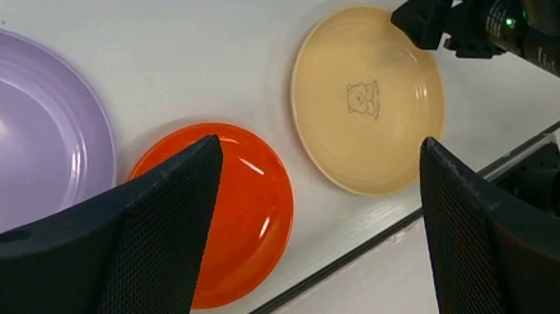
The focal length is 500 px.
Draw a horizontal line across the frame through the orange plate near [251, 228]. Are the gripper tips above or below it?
above
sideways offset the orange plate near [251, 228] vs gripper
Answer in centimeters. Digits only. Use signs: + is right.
-7.0
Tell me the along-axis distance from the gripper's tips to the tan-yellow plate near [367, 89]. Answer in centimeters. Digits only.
26.2
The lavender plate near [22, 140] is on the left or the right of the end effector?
left
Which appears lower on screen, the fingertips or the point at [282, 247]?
the point at [282, 247]
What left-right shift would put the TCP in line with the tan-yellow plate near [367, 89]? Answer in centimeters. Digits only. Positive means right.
+3.6
